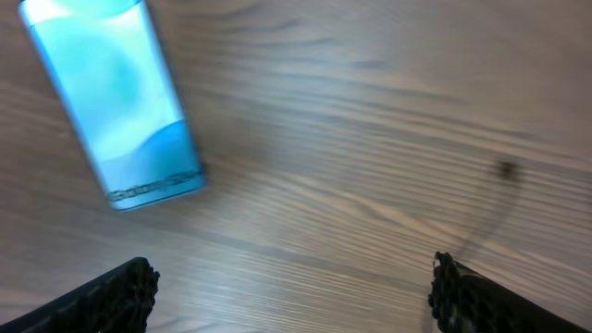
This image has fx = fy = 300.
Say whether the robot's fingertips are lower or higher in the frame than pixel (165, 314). higher
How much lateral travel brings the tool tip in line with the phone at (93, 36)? left by 5.4 inches
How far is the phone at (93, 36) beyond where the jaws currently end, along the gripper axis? 5.9 inches
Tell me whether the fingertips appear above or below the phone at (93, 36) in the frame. below
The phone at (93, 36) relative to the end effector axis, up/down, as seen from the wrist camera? up by 2.5 inches
